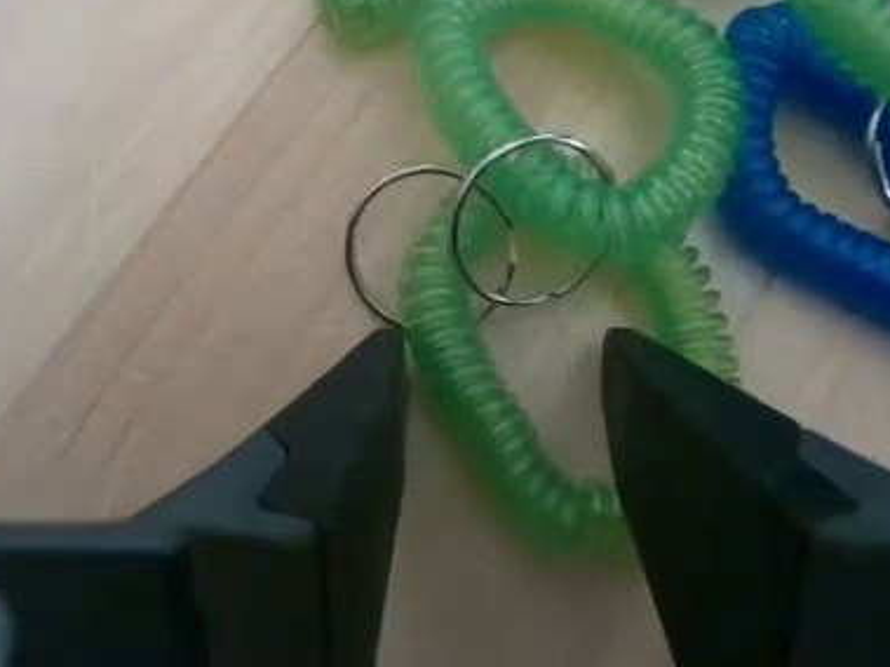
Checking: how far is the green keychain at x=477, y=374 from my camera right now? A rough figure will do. The camera sees the green keychain at x=477, y=374 at a depth of 11 cm.
